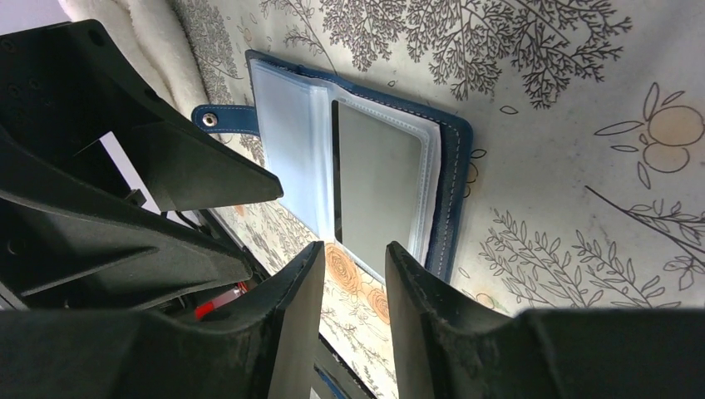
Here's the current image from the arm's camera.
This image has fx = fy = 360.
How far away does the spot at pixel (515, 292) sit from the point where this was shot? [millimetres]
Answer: 138 millimetres.
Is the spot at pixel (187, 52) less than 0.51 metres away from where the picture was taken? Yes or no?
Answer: Yes.
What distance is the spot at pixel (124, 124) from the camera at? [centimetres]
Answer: 17.4 centimetres.
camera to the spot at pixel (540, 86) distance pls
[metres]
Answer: 0.101 metres.
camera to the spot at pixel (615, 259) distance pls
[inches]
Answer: 4.1 inches.
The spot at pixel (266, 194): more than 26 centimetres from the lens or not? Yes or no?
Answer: No.
